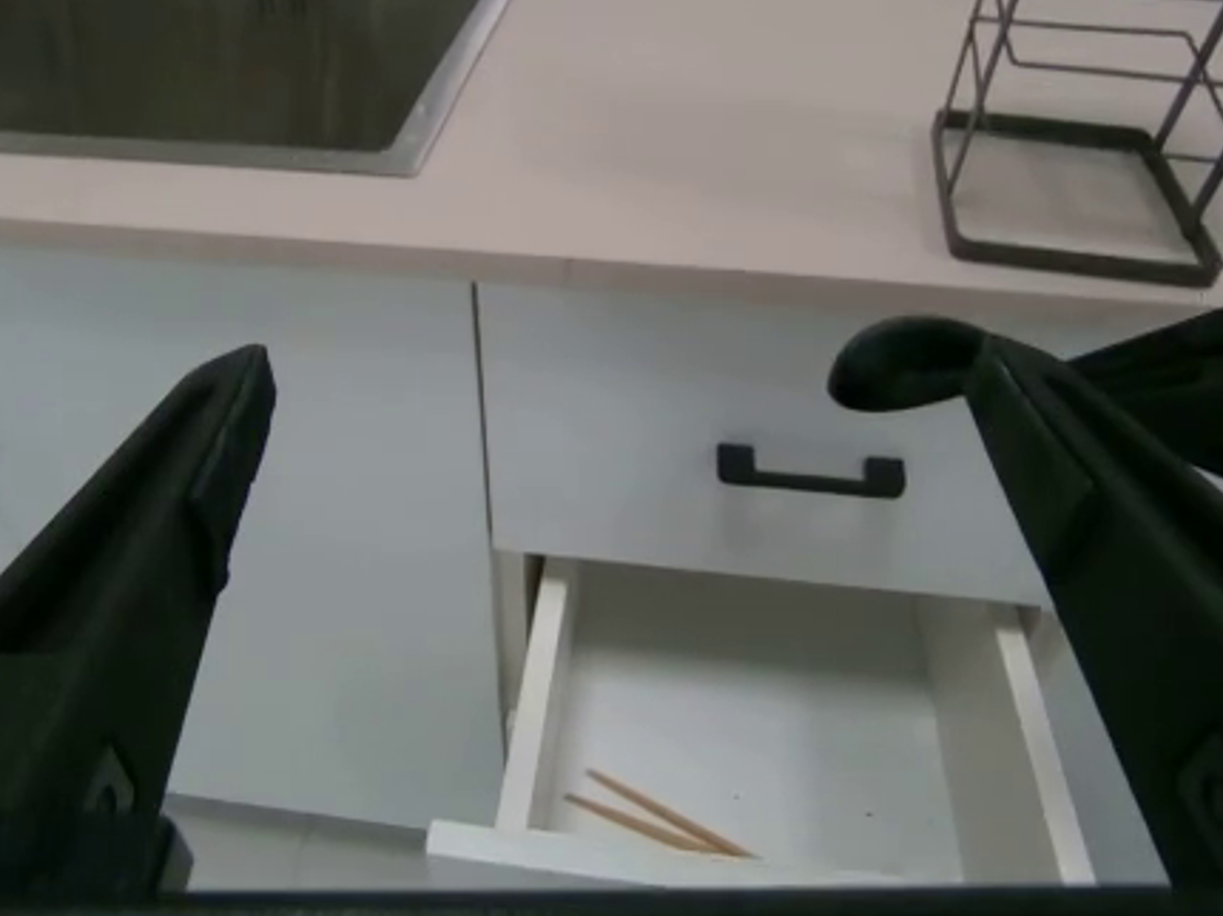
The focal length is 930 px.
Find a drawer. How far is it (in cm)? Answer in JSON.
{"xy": [820, 712], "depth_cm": 69.7}
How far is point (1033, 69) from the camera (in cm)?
61.6
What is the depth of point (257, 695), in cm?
73.3
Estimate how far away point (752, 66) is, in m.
0.60
